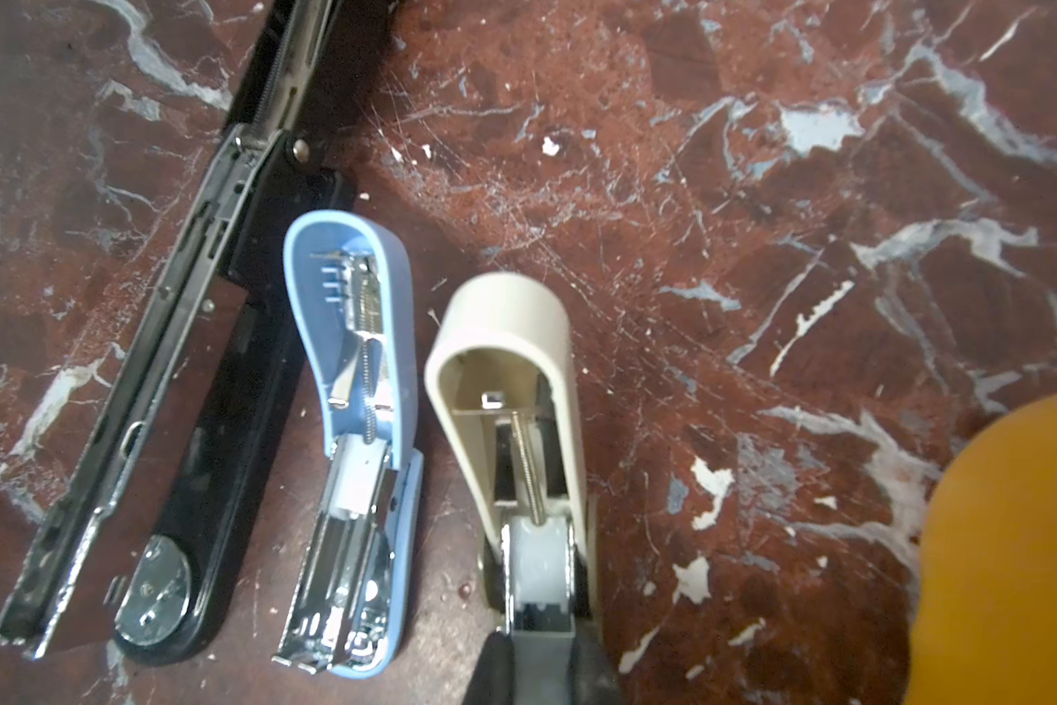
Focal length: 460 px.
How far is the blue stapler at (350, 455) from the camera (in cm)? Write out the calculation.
Actual size: about 11.1 cm
Edges: (345, 676), (356, 216)
Apparent size = sqrt((356 - 345)^2 + (676 - 216)^2) = 460 px
Depth = focal length * actual size / apparent size = 460 * 11.1 / 460 = 11.1 cm
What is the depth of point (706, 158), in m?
0.14
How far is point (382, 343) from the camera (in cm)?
12.0
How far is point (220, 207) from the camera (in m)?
0.13
